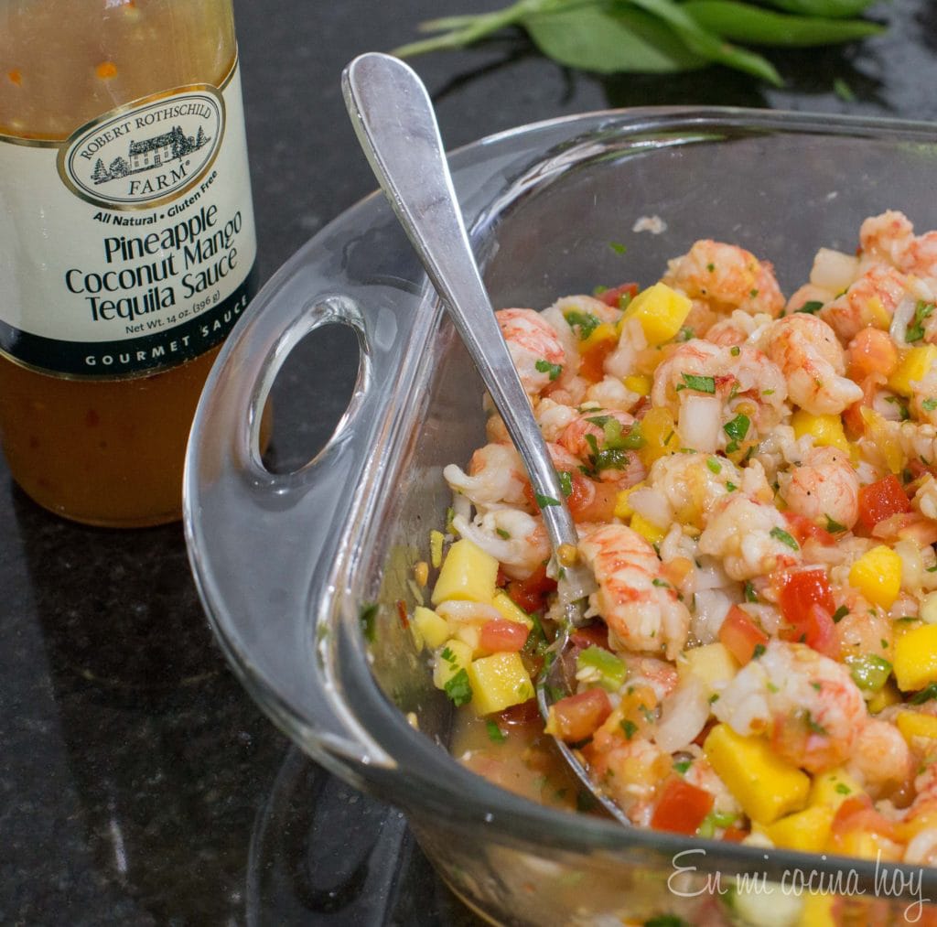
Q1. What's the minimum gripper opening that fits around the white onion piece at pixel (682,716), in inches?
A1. To grasp the white onion piece at pixel (682,716), the gripper must open about 0.4 inches.

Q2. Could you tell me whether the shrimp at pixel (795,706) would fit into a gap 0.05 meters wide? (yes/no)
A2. Yes

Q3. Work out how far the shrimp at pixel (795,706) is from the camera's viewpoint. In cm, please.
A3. The shrimp at pixel (795,706) has a depth from the camera of 42.6 centimeters.

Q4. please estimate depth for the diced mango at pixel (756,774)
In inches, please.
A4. From the lens, the diced mango at pixel (756,774) is about 16.9 inches away.

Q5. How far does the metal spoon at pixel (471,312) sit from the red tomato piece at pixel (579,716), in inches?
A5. Measured in 3D, the distance from the red tomato piece at pixel (579,716) to the metal spoon at pixel (471,312) is 4.2 inches.

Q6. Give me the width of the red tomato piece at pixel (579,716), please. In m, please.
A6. To fit around the red tomato piece at pixel (579,716), the fingers should spread 0.010 meters.

